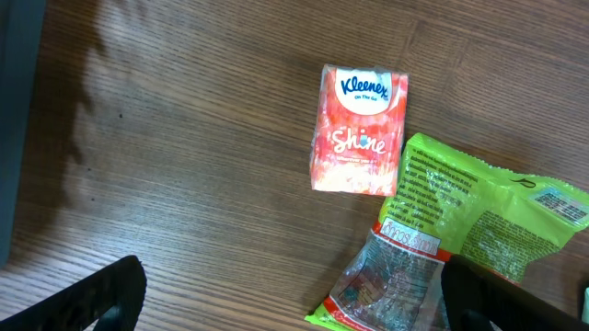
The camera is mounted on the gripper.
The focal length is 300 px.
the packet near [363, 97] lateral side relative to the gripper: Right.
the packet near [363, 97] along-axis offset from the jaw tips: 9.9 cm.
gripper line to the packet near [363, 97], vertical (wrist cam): 3.2 cm up.
